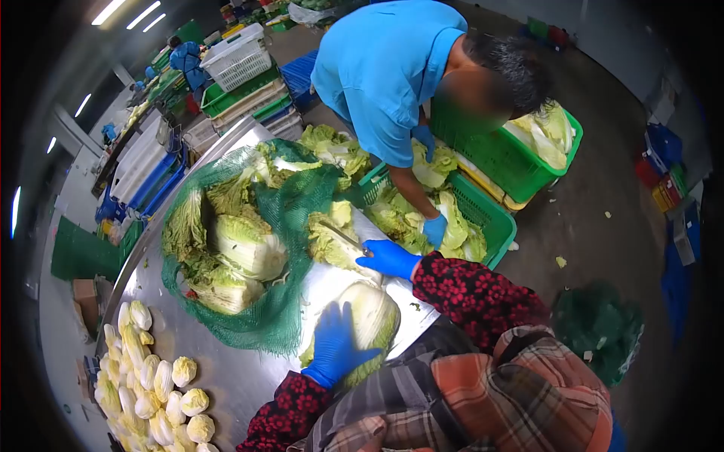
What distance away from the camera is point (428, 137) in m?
0.818

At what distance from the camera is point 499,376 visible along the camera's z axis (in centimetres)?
15.6

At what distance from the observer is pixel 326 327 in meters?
0.411

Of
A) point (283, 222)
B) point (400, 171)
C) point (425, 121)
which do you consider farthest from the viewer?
point (425, 121)

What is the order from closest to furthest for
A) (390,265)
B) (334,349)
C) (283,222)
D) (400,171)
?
(334,349)
(390,265)
(283,222)
(400,171)

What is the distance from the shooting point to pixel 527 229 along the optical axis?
1300 millimetres

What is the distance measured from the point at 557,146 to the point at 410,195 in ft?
1.885

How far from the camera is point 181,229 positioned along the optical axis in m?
0.435

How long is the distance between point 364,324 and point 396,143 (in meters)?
0.429

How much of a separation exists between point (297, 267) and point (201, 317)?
28.5 cm

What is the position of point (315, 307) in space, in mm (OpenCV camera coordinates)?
(-134, 201, 569)

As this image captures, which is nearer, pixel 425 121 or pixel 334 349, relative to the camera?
pixel 334 349

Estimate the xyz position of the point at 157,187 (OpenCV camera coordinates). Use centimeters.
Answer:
(-148.4, -29.8, 111.4)

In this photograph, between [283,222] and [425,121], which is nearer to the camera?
[283,222]

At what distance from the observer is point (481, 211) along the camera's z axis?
916 mm

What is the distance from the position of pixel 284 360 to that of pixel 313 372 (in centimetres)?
25.6

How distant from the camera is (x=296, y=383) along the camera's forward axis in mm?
296

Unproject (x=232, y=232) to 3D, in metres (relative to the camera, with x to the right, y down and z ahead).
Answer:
(-0.351, 0.006, 0.532)

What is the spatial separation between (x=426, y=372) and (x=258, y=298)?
462mm

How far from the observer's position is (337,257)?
0.519 m

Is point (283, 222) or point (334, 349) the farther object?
point (283, 222)

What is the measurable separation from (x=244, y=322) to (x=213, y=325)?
8.0 centimetres

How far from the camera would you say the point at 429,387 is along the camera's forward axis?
0.671 feet
